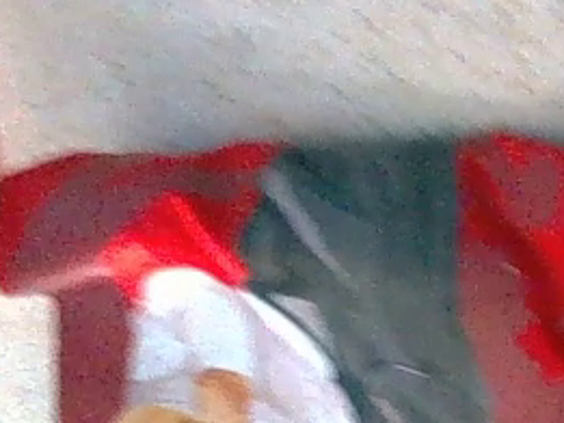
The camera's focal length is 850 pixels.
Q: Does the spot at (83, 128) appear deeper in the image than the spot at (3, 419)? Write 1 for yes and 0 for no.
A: 0
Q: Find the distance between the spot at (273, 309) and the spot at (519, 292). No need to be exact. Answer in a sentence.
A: The real-world distance between the spot at (273, 309) and the spot at (519, 292) is approximately 7 centimeters.
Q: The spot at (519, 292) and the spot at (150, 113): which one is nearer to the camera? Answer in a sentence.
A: In this photo, of the spot at (519, 292) and the spot at (150, 113), the one closer to the camera is the spot at (519, 292).
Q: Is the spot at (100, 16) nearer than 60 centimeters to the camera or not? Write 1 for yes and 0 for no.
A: 1
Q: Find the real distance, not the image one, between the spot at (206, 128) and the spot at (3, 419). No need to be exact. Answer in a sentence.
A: The direct distance between the spot at (206, 128) and the spot at (3, 419) works out to 35 centimeters.
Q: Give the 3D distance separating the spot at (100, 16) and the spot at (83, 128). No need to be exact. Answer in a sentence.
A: Measured in 3D, the distance from the spot at (100, 16) to the spot at (83, 128) is 5 centimeters.
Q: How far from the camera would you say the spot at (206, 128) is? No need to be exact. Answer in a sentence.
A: The distance from the camera to the spot at (206, 128) is 31 centimeters.
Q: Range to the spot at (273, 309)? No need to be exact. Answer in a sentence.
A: From the viewpoint of this photo, the spot at (273, 309) is 23 centimeters away.
